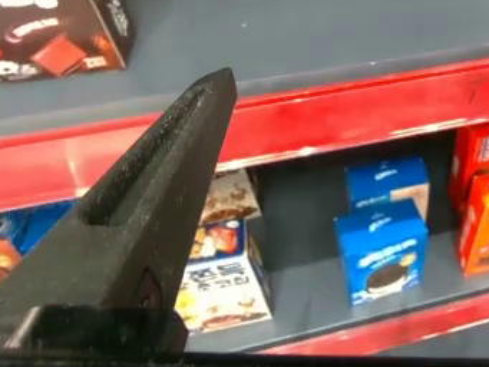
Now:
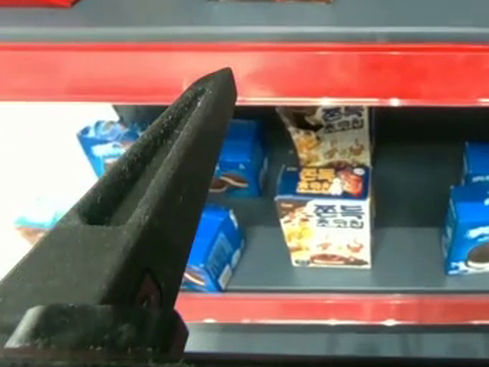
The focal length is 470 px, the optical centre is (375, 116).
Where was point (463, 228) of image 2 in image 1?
[353, 260]
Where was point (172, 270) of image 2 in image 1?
on the gripper
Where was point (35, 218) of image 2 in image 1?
out of view
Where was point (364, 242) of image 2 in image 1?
[256, 295]
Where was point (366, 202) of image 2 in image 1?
[243, 257]
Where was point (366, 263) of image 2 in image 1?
[265, 314]
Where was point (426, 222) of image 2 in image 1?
[323, 254]
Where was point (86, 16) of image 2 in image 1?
out of view
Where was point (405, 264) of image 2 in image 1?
[307, 305]
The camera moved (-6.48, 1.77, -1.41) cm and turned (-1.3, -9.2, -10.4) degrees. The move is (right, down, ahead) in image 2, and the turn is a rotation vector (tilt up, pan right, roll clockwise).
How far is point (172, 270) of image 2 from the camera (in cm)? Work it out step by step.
Match in image 1: it moves with the camera, so can't triangulate
Depth by eye ~ 8.8 cm
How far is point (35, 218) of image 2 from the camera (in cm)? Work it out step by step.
Match in image 1: out of view, so can't triangulate
Depth by eye ~ 52.7 cm
